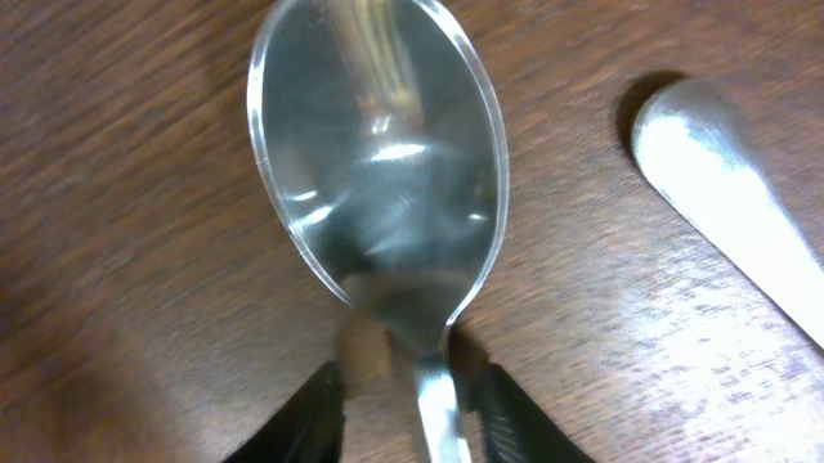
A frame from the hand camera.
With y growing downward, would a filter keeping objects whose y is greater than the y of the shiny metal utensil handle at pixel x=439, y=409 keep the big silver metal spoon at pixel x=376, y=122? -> no
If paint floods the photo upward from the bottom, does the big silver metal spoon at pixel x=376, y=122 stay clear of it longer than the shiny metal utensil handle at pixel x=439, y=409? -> yes
